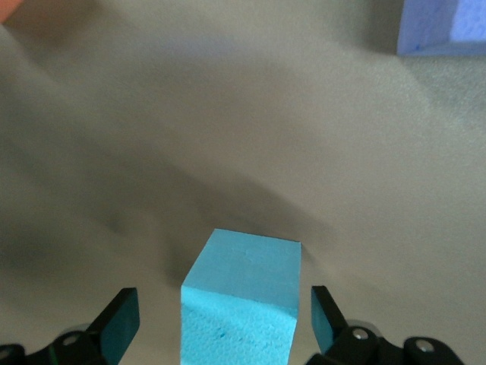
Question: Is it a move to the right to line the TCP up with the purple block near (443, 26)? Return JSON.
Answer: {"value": true}

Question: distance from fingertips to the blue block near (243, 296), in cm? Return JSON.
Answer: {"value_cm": 2.8}

